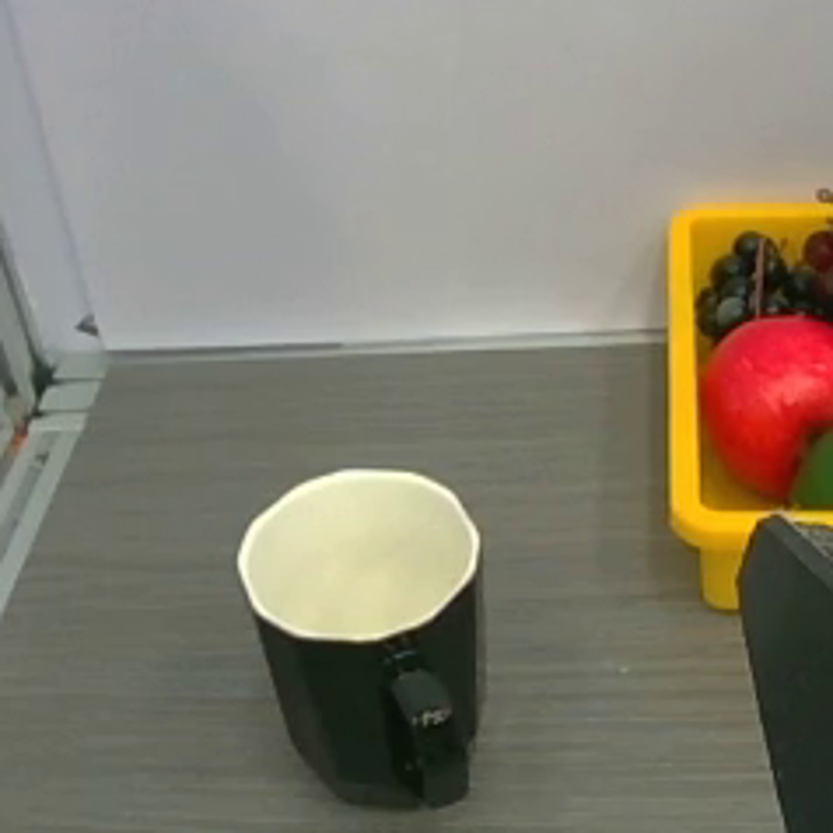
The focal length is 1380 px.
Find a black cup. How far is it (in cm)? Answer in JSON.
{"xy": [365, 568], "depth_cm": 51.3}
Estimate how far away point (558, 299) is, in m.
0.755
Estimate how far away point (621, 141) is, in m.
0.699
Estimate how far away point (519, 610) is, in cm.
58.9
